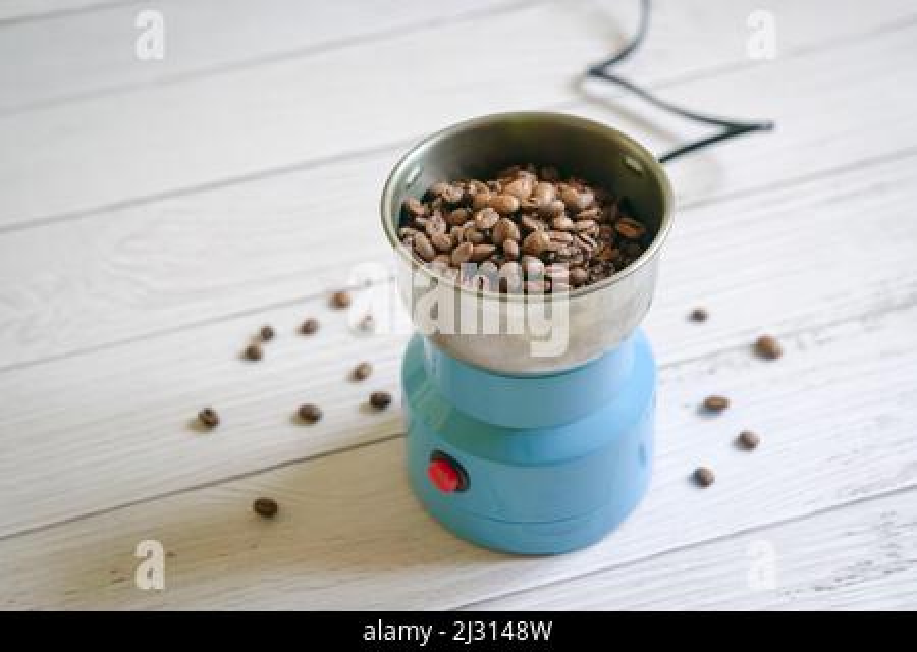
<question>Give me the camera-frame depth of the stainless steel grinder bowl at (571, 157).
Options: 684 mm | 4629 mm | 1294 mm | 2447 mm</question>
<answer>684 mm</answer>
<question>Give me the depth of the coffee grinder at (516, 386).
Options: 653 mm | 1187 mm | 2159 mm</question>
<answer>653 mm</answer>
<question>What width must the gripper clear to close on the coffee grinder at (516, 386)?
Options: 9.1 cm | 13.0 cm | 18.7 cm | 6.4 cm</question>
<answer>9.1 cm</answer>
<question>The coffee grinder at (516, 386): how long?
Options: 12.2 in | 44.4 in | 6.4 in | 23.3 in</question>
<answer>6.4 in</answer>
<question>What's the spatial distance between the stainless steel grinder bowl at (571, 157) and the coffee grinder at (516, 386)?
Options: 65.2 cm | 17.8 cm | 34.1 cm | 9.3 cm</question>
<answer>9.3 cm</answer>
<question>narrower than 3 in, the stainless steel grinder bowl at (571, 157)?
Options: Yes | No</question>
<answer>No</answer>
